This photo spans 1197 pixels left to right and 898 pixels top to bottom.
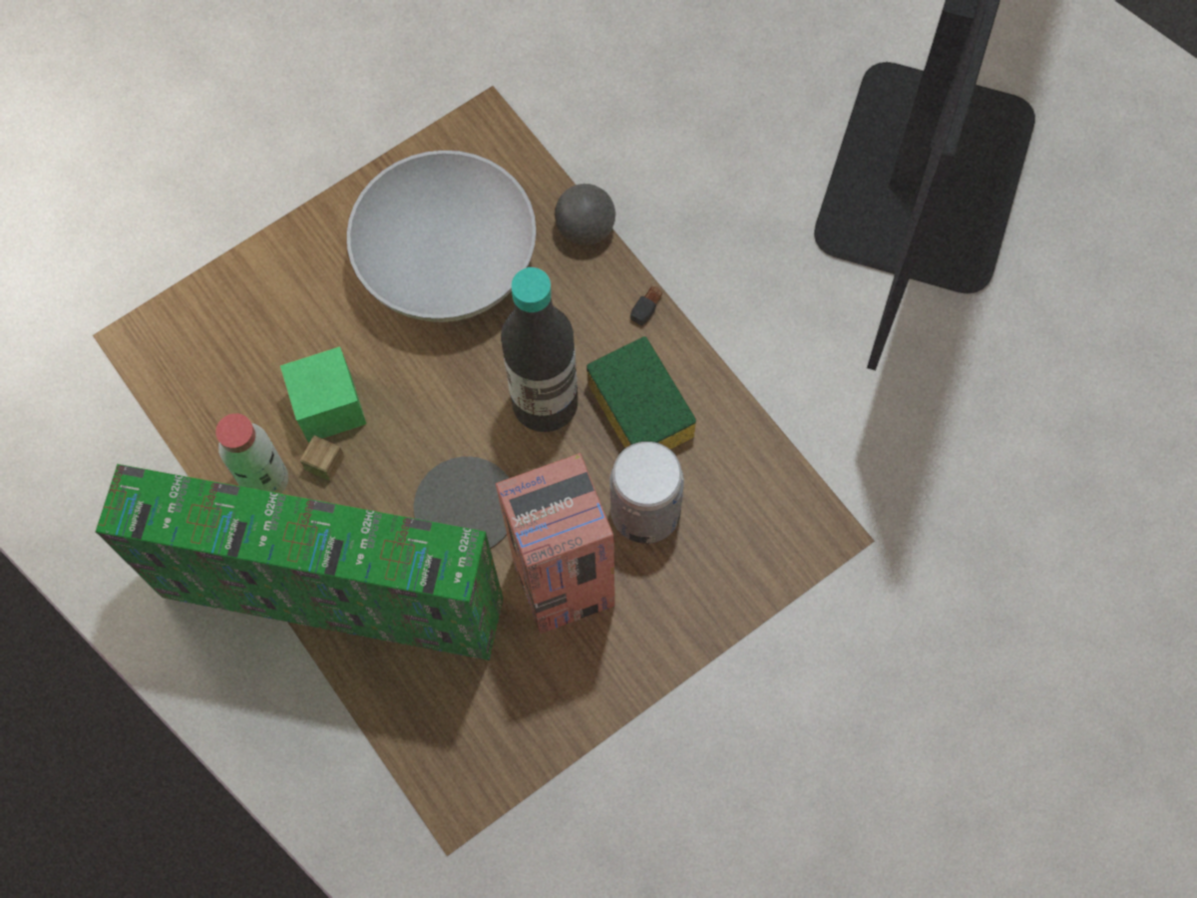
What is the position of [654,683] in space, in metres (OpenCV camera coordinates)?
(0.047, 0.198, 1.331)

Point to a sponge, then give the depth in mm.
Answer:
[640,396], 1382 mm

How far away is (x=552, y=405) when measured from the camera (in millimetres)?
1359

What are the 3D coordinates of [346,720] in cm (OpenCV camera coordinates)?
(-21.1, 22.8, 132.5)

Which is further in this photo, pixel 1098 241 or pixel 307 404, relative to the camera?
pixel 1098 241

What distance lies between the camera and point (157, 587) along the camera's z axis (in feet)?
4.355

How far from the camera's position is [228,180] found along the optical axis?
151.2 cm

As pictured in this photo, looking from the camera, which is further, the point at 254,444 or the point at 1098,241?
the point at 1098,241

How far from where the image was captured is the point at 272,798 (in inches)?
51.30

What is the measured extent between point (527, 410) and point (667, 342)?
15.7 centimetres

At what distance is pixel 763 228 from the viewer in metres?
1.485

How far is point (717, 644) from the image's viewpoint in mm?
1342

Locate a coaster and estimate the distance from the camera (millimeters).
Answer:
[463, 496], 1389 millimeters

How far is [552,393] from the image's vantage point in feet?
4.382

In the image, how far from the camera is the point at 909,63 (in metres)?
1.547

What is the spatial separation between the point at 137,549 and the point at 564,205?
49.4 cm

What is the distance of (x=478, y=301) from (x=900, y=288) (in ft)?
1.443

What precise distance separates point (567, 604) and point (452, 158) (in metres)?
0.441

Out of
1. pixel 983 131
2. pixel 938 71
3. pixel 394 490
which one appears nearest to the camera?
pixel 938 71
